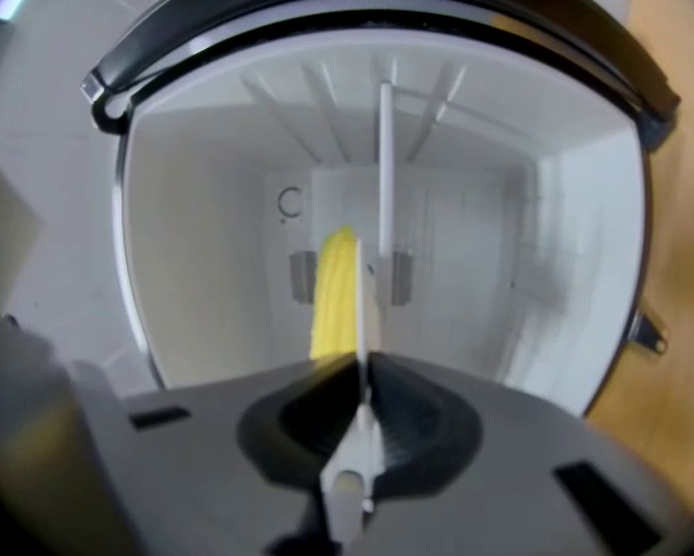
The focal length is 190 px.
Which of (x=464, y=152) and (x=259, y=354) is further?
(x=259, y=354)

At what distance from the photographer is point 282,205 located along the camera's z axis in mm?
280

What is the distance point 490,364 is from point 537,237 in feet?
0.726

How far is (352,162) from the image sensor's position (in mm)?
234

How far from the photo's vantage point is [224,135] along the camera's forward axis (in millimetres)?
136

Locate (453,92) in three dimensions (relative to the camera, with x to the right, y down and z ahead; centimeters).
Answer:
(6.6, -11.6, 8.0)

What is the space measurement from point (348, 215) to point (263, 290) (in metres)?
0.176

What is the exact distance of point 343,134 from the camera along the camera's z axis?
15.3 cm

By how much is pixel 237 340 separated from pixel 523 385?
38.0 centimetres

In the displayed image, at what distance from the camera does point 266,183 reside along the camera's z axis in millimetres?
272

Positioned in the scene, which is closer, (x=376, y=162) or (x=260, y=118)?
(x=260, y=118)

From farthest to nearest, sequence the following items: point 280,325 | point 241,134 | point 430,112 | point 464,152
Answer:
point 280,325
point 464,152
point 241,134
point 430,112

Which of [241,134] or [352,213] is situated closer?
[241,134]

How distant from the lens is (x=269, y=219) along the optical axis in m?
0.288

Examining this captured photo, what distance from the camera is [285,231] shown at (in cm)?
29.1

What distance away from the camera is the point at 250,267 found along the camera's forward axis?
261 millimetres

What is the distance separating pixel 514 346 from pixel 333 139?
35.0cm

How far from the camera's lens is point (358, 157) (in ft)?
0.703

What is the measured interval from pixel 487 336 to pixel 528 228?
0.627 ft

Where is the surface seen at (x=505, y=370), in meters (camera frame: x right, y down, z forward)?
(0.235, 0.145, 0.228)

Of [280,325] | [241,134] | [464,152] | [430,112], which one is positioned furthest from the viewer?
[280,325]

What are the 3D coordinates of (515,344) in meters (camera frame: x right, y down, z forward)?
(0.234, 0.099, 0.212)

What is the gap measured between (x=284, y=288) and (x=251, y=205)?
0.139 metres
